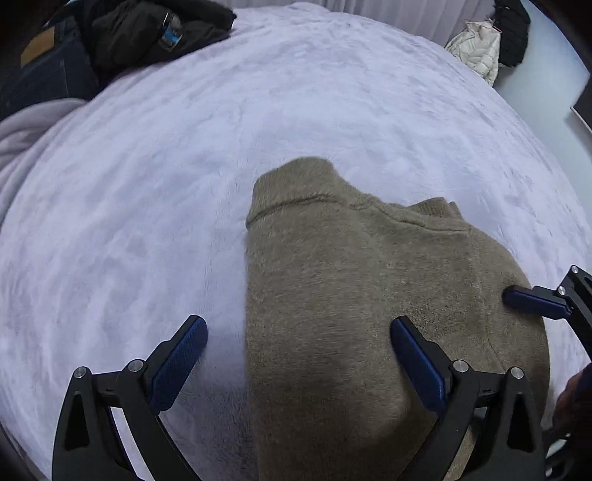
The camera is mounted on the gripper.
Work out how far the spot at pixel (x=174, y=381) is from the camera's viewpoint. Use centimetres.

Depth: 7.3 centimetres.

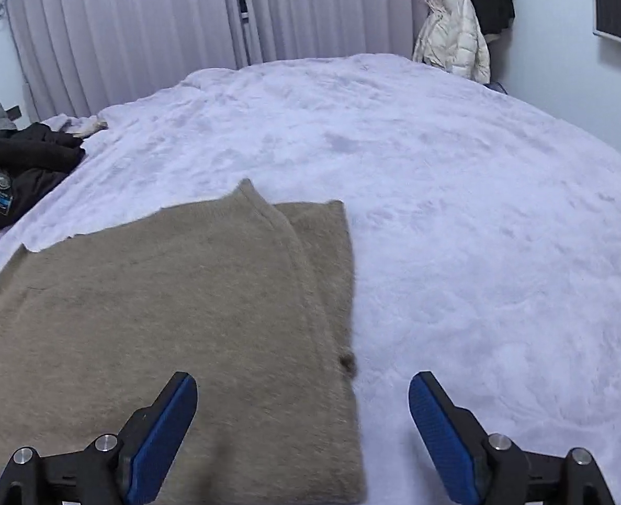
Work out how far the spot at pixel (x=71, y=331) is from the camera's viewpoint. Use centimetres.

Depth: 19.7 centimetres.

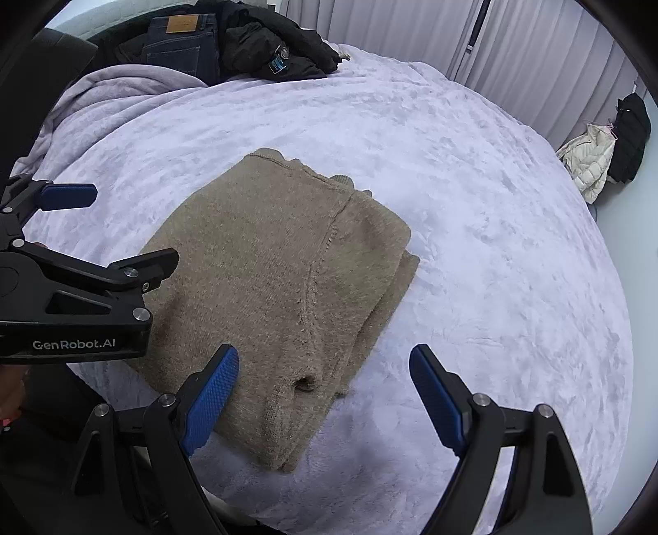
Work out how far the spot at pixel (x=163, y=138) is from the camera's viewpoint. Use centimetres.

Depth: 30.2 centimetres.

